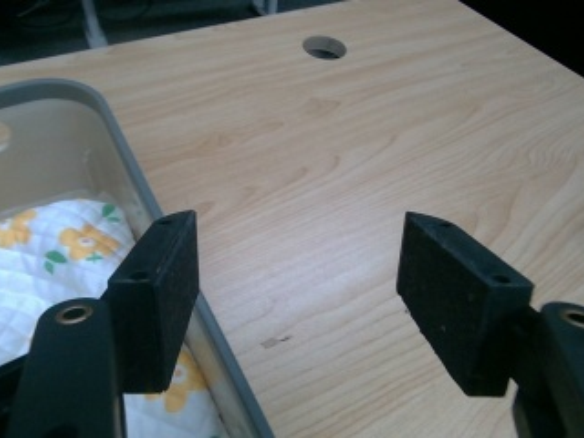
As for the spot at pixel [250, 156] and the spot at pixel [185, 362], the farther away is the spot at pixel [250, 156].
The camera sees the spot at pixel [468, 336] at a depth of 0.08m.
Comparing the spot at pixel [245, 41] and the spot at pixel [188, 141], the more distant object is the spot at pixel [245, 41].
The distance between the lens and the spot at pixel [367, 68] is 0.43m.
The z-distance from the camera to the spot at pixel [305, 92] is 0.39m.
